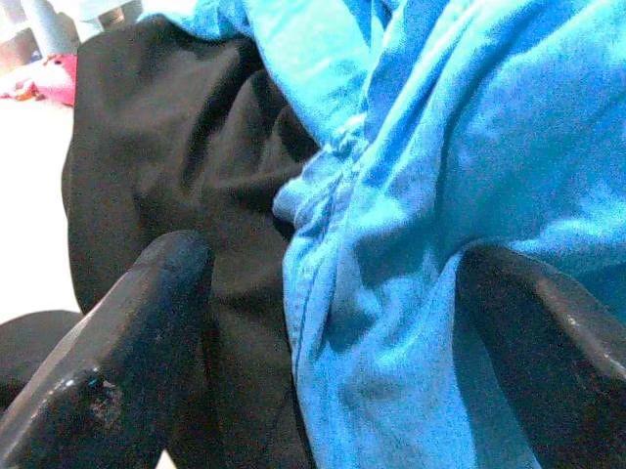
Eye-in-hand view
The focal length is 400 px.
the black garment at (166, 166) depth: 15.8 cm.
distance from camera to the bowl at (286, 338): No bowl in this image.
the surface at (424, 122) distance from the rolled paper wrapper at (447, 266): Not in this picture.
